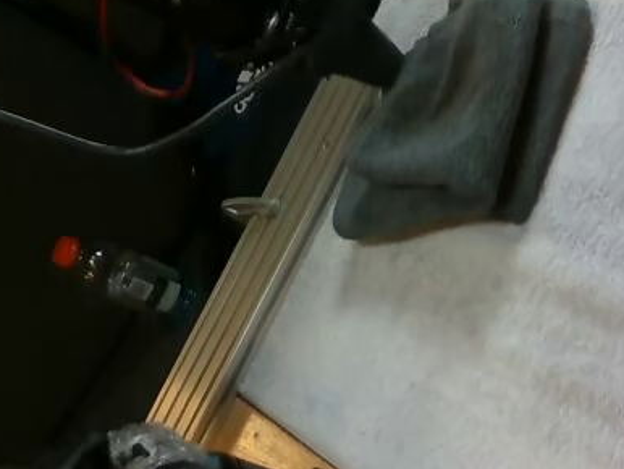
quick check: the point at <286, 450> or the point at <511, 376> closer to cam? The point at <511, 376>
At what distance from the camera does the point at <450, 422> appear? 54.2cm
Does the point at <598, 139> or the point at <615, 371> sit farther from the camera? The point at <598, 139>
Distance of the point at <314, 228> relative to the point at <450, 422>? 25.6cm
Estimate the camera's range to the point at <314, 228>. 76.1cm
How far is the point at <511, 376> from the point at <286, 450>? 21.0cm
How far away does the point at <228, 291> sit from the point where this was shot? 80.6cm
